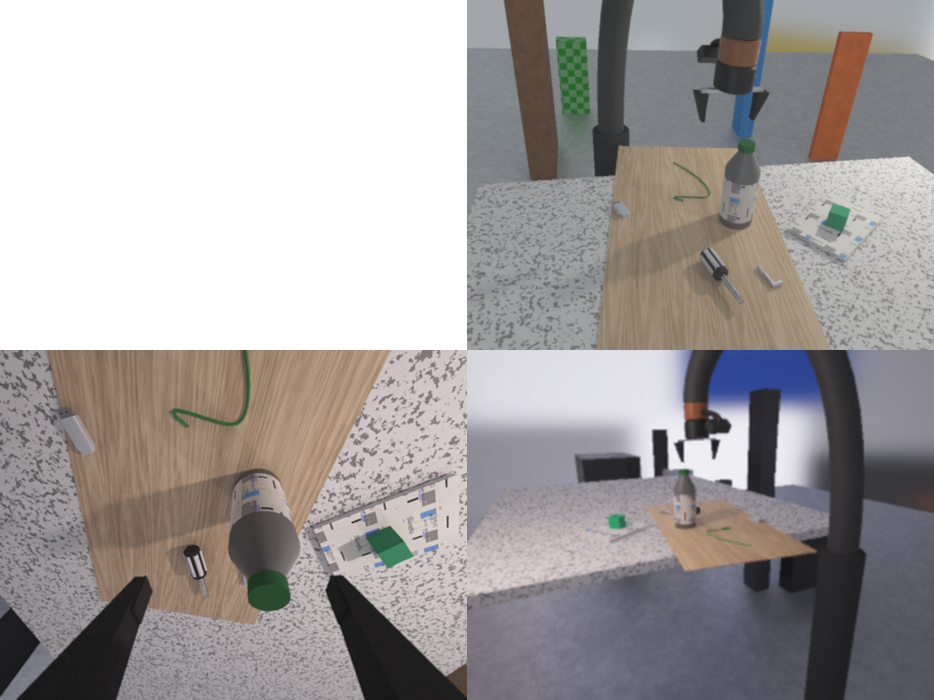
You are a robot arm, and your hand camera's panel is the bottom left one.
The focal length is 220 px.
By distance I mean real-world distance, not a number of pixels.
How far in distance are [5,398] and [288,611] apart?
50.5 centimetres

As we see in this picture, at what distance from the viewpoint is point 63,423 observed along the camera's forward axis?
0.240m

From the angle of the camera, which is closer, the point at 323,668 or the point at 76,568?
the point at 76,568

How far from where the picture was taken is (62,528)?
339 millimetres

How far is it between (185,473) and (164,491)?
0.039 m

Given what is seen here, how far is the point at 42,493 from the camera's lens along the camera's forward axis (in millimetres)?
305

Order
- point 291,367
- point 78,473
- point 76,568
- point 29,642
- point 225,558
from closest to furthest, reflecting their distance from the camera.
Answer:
point 291,367 < point 78,473 < point 225,558 < point 76,568 < point 29,642

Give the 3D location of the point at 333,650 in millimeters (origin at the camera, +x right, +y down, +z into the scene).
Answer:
(232, 291, 520)

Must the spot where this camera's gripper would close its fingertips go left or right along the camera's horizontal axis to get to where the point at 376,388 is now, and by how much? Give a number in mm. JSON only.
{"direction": "right", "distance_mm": 138}

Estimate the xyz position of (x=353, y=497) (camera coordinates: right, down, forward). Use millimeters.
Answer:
(156, -36, 290)

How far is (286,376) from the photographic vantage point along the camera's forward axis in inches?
8.52

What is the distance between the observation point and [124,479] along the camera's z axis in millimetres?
286

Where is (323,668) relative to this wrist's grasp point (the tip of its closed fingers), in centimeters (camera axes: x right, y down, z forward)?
(22.8, 33.7, 46.1)

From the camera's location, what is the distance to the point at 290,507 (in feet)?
0.987

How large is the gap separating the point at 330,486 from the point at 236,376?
166mm

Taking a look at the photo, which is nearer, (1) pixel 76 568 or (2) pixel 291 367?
(2) pixel 291 367

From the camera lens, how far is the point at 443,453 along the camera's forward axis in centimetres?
25.5

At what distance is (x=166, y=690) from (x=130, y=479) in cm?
71.1

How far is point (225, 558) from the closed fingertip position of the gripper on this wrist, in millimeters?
249

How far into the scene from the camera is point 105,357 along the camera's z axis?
0.699 ft

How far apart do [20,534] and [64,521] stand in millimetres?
85

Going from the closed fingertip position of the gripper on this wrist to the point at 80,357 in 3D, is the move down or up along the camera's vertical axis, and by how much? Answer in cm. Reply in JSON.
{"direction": "up", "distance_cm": 18.8}

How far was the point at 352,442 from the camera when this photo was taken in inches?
9.90

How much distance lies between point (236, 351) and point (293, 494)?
0.164m

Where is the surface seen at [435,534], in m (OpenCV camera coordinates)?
(0.277, 0.012, 0.307)

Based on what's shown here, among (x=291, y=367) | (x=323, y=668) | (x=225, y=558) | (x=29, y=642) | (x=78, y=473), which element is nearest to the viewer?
(x=291, y=367)

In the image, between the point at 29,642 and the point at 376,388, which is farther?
the point at 29,642
